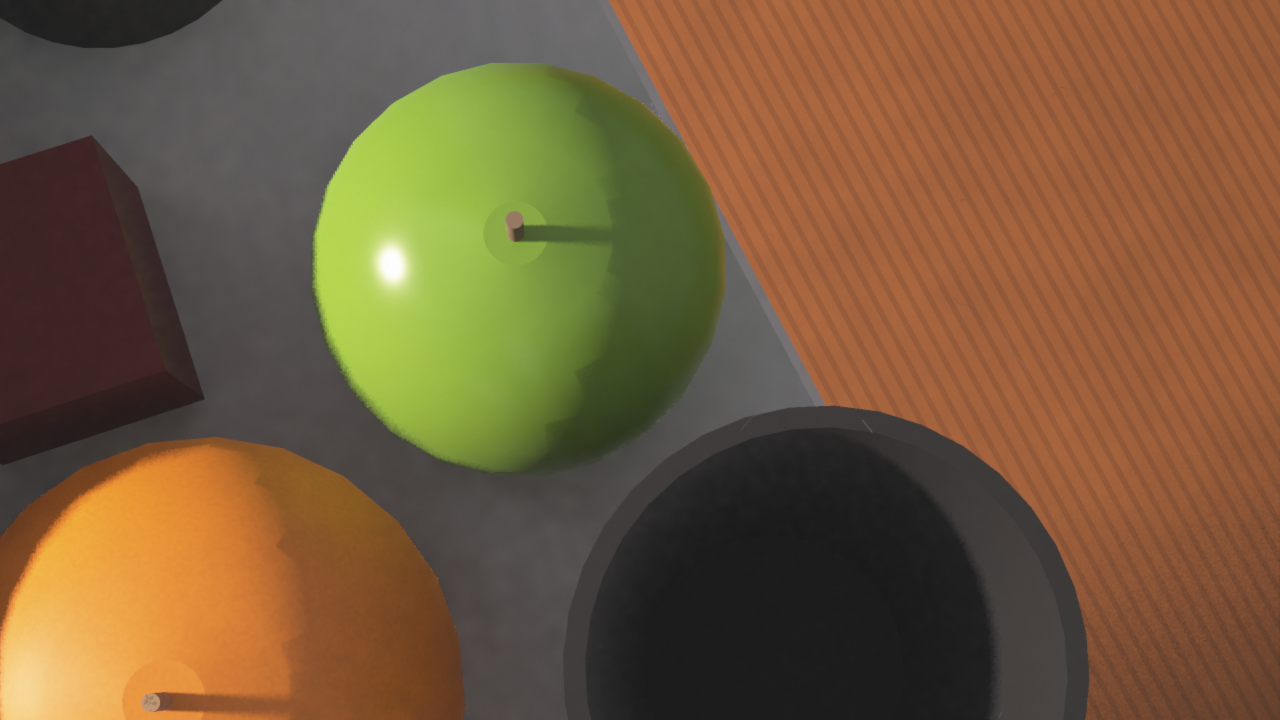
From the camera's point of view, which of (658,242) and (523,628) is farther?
(523,628)

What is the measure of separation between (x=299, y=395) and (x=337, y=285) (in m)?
0.05

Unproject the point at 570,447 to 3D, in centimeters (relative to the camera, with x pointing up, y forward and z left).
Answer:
(-1.3, 34.0, 1.1)

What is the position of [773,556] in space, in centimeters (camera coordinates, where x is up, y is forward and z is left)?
(-3.3, 37.7, -2.3)

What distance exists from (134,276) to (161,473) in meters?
0.04

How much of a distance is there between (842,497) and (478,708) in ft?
0.25

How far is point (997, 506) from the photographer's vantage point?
306 millimetres

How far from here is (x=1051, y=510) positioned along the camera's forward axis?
4.078 feet

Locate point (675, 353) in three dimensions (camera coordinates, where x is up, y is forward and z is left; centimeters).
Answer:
(0.1, 33.9, -0.5)

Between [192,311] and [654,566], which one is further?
[192,311]

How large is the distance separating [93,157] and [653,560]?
10.7 centimetres

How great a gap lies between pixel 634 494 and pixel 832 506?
0.06 meters

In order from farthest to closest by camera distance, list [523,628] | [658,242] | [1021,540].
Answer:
[523,628] > [658,242] > [1021,540]

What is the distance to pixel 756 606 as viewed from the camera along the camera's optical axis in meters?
0.38

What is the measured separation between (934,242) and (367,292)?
37.55 inches

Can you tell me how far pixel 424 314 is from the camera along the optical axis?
32.7 cm

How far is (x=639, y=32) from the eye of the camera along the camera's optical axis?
4.170ft

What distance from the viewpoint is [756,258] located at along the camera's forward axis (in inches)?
49.44

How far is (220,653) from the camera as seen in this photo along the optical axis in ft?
1.00

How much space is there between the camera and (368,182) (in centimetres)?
33.4

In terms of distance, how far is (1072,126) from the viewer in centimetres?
127.3

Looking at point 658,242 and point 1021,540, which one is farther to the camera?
point 658,242

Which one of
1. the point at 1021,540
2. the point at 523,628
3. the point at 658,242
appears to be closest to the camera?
the point at 1021,540
